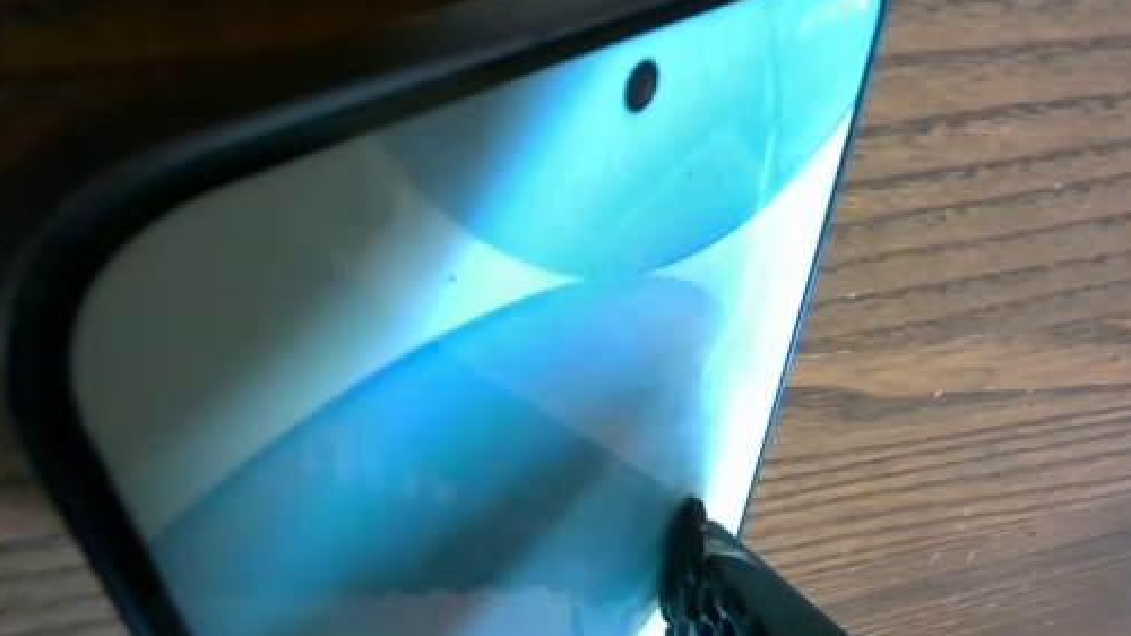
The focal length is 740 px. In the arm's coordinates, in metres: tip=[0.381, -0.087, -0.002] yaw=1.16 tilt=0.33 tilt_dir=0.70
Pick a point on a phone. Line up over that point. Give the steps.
Phone: at (399, 286)
Spot straight below the gripper: (505, 551)
Gap right in the picture ≈ -0.011 m
Gap up in the picture ≈ 0.049 m
Picture right, in the arm's axes = (cos(yaw), sin(yaw)) = (cos(1.16), sin(1.16)) = (0.399, 0.917)
Picture up, in the arm's axes = (-sin(yaw), cos(yaw)) = (-0.917, 0.399)
Move = gap right × picture right + gap up × picture up = -0.011 × (0.399, 0.917) + 0.049 × (-0.917, 0.399) = (-0.049, 0.009) m
Target = tip + move = (0.381, -0.087) + (-0.049, 0.009) = (0.332, -0.078) m
Distance to move = √((-0.049)² + 0.009²) = 0.050 m
Lined up before the move (within 0.02 m)? 0.050 ≥ 0.02, so no
